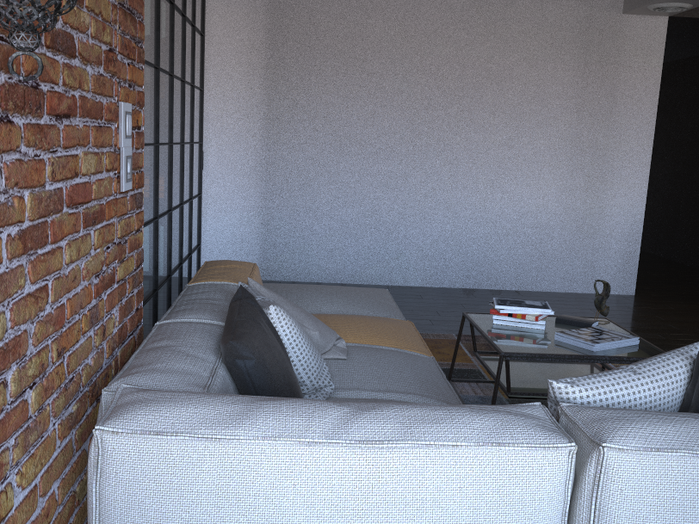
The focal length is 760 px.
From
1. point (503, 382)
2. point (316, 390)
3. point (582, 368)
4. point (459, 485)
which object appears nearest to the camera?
point (459, 485)

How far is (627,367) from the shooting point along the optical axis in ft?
6.60

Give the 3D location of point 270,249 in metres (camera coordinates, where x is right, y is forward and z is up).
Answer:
(-0.70, 6.73, 0.11)

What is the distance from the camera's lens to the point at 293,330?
247cm

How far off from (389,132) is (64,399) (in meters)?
5.19

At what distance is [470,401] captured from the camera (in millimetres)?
3795

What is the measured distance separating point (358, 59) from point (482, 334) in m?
3.66

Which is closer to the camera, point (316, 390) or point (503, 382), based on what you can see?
point (316, 390)

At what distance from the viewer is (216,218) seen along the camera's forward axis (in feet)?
21.8

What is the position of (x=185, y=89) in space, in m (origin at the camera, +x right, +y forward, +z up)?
(-1.02, 4.73, 1.08)

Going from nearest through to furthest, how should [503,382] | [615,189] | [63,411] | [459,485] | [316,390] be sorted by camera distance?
[459,485] → [63,411] → [316,390] → [503,382] → [615,189]

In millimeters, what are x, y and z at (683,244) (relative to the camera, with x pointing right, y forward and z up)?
(3951, 9218, 202)

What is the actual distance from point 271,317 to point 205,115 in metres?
4.45

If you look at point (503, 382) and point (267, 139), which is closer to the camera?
point (503, 382)

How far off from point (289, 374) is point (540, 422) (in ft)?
2.68

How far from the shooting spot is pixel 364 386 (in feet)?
8.70

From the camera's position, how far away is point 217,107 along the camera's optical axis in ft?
21.3

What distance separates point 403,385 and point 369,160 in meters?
4.16

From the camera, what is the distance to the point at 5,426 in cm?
138

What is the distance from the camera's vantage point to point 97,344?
79.6 inches

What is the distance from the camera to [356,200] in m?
6.71

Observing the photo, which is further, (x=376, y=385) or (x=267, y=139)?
(x=267, y=139)

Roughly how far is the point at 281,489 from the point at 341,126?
5.29 metres
